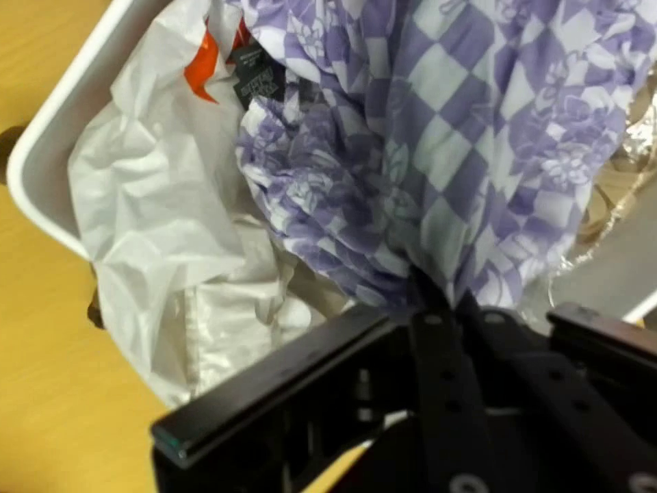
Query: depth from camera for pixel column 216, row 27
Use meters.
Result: ~0.232 meters
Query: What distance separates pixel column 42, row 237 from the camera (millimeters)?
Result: ~413 millimeters
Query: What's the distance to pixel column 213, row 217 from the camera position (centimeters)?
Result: ~21.7 centimeters
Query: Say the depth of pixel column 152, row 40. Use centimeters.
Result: ~20.9 centimeters
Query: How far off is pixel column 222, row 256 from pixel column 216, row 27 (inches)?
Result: ~4.1 inches
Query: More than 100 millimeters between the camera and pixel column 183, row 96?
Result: yep
